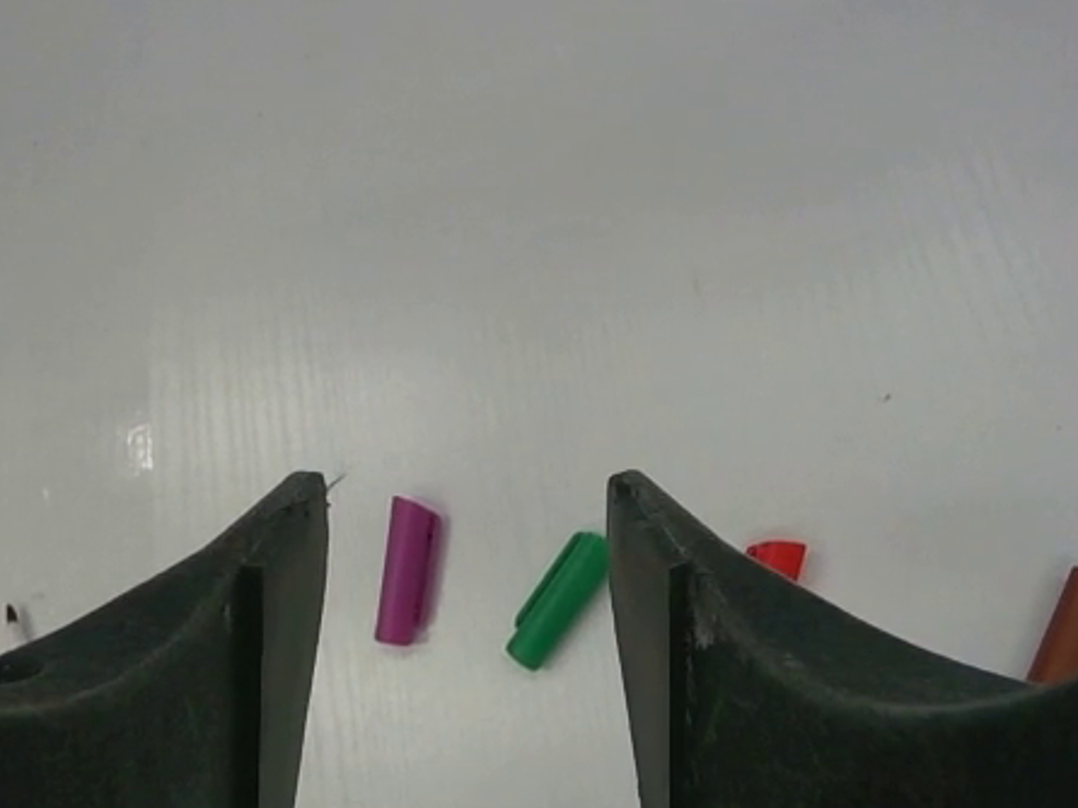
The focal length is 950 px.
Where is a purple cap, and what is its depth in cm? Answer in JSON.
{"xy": [416, 526], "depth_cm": 27.3}
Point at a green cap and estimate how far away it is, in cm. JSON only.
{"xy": [578, 572], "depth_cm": 25.7}
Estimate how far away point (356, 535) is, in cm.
28.6
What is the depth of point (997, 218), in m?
0.26
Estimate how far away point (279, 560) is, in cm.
11.1
